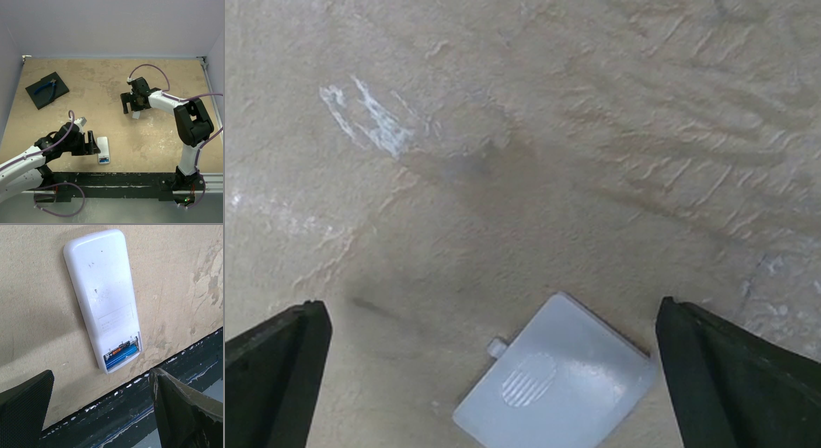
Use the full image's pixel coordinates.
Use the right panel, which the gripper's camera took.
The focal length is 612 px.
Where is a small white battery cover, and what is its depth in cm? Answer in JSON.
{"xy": [556, 385], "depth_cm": 16.4}
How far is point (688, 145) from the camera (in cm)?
14.3
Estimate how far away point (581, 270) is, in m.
0.154
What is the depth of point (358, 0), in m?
0.142
